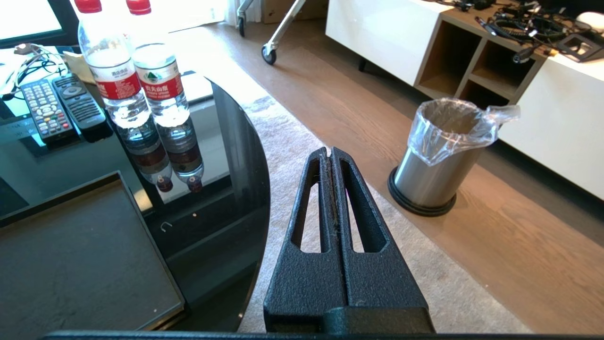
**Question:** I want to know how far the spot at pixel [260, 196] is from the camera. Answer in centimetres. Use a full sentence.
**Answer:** From the lens, the spot at pixel [260, 196] is about 46 centimeters away.

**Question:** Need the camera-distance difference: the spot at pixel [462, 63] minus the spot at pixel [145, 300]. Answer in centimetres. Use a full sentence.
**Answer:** Compared with the spot at pixel [145, 300], the spot at pixel [462, 63] is farther from the lens by 102 centimeters.

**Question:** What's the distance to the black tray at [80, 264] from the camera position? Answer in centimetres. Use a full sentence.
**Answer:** The distance from the camera to the black tray at [80, 264] is 37 centimeters.

